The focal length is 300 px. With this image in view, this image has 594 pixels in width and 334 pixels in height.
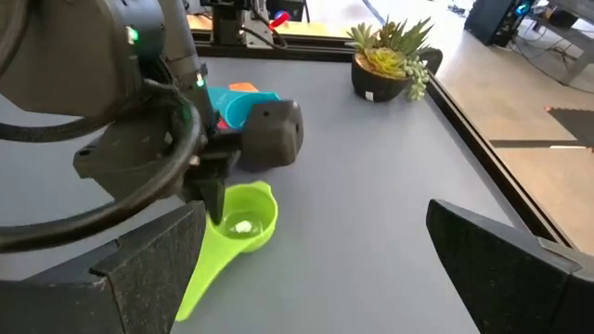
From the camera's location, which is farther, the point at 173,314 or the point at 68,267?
the point at 173,314

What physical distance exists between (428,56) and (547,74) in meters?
2.78

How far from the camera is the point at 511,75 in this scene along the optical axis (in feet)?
8.11

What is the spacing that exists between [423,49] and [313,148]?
0.886ft

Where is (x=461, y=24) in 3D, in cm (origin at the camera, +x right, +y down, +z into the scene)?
(176.3, -152.4, 317.7)

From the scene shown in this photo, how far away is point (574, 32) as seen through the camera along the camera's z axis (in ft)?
8.57

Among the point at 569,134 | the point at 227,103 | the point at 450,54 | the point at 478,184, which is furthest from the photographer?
the point at 450,54

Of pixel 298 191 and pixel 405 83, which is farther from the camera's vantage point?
pixel 405 83

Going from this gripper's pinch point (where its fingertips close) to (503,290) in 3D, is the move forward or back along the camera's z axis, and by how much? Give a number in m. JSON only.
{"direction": "back", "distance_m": 0.036}

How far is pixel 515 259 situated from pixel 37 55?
0.19 m

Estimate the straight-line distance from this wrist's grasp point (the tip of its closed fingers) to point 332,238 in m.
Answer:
0.22

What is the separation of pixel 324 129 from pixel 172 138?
0.934 feet

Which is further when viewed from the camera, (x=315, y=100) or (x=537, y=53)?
(x=537, y=53)

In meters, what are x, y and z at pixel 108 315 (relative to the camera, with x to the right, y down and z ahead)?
(-0.037, 0.029, 0.059)

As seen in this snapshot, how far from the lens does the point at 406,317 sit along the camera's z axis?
0.27 m

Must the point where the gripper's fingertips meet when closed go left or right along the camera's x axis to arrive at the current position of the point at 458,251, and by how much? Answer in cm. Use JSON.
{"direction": "right", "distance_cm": 3.8}

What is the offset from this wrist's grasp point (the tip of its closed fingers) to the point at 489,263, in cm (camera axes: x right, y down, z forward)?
(4.0, 0.6, -3.2)

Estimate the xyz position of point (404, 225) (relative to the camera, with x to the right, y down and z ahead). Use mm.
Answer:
(122, 65, 338)

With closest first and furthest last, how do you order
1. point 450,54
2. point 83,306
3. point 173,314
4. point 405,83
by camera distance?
point 83,306
point 173,314
point 405,83
point 450,54

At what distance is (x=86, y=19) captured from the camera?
0.12 m

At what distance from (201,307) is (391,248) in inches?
7.65

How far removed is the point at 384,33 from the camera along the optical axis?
1.583 ft

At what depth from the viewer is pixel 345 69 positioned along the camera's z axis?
57.8 centimetres

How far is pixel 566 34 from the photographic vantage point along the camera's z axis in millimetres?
2606

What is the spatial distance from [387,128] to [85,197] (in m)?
0.40

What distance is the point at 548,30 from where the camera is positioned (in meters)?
3.01

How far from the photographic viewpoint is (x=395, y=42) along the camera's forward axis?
1.558ft
